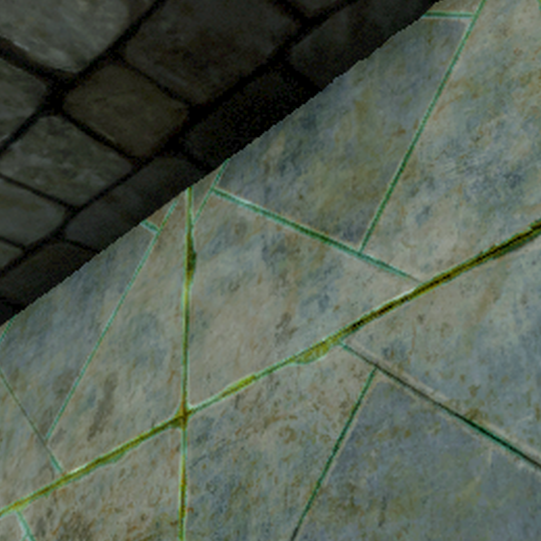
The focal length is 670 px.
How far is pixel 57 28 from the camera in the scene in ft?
5.28

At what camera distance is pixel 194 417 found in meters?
1.76

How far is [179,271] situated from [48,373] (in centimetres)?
64

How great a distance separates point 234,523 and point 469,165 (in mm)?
925

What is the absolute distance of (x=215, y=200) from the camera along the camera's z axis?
2027mm

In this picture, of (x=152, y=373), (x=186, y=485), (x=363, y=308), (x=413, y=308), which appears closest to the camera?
(x=413, y=308)

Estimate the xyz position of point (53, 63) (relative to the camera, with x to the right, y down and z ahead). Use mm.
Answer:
(-538, -532, 1697)

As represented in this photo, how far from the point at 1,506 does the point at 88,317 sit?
0.60 m

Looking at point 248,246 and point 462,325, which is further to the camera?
point 248,246

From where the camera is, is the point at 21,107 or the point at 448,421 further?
the point at 21,107

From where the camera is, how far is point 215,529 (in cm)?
158

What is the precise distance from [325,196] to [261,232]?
23 cm

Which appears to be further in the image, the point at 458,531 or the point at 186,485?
the point at 186,485

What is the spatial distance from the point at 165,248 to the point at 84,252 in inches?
16.4

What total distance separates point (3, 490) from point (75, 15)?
1.48 m

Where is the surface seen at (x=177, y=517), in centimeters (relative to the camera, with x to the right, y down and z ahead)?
(-20, 55, 168)

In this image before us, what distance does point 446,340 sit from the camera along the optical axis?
1.30 metres

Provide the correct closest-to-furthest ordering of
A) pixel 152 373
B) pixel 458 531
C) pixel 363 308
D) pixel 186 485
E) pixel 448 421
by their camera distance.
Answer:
1. pixel 458 531
2. pixel 448 421
3. pixel 363 308
4. pixel 186 485
5. pixel 152 373

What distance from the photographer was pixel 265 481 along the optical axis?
1522 millimetres

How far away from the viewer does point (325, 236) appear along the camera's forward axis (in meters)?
1.64

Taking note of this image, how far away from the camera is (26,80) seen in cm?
174

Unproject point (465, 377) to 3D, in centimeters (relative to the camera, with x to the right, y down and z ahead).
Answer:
(37, 19, 125)

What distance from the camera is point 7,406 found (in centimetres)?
246
